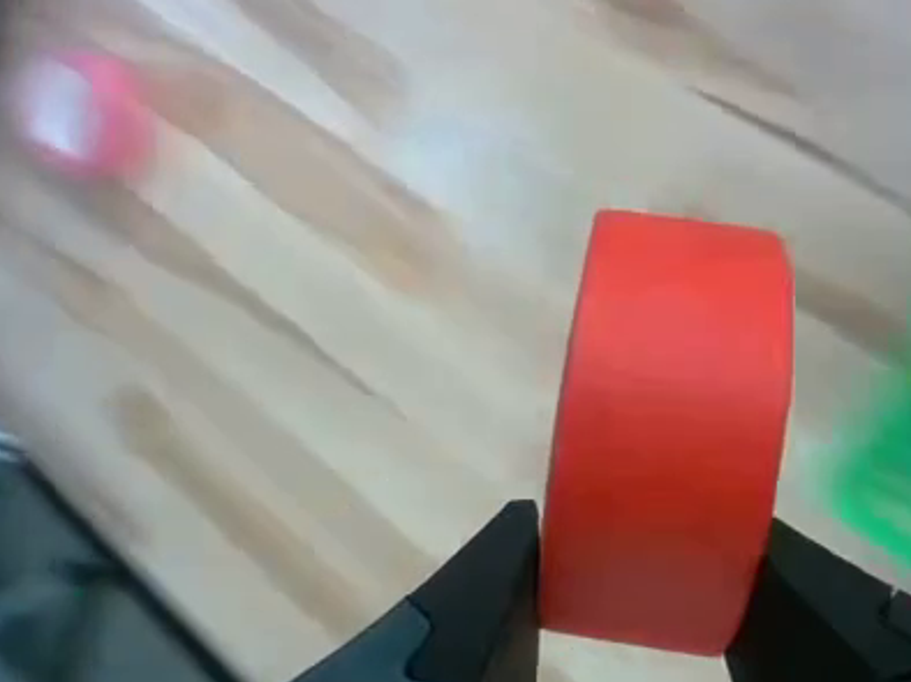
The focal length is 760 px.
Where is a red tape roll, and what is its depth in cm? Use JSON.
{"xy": [669, 396], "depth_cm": 8.2}
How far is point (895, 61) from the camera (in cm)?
23.7
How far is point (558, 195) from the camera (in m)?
0.292
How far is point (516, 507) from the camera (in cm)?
10.2
